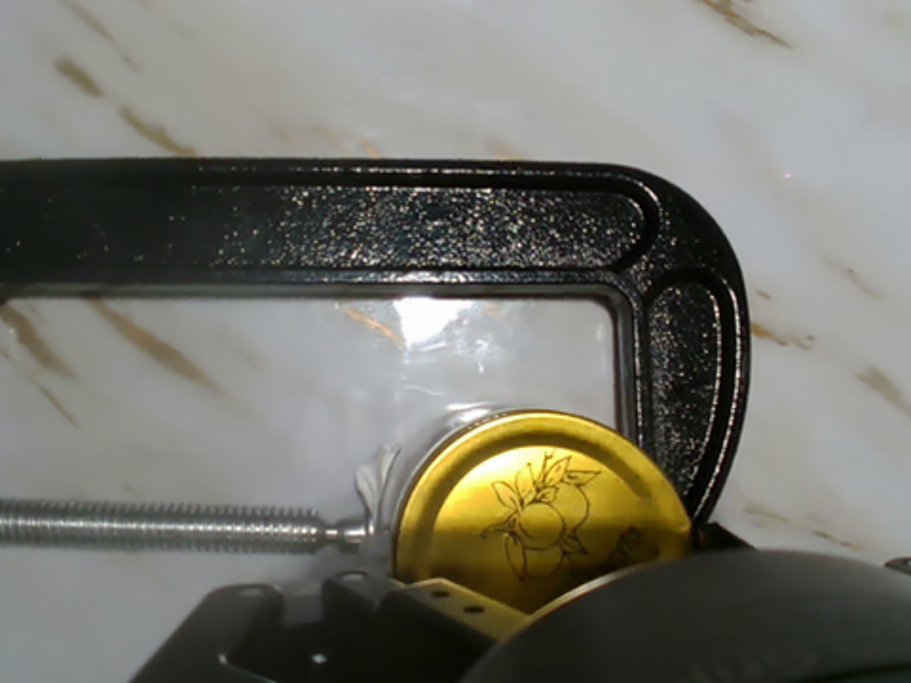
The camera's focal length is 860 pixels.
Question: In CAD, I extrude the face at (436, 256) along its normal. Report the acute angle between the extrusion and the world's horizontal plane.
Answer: About 87 degrees.

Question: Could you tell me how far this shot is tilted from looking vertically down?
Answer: About 7 degrees.

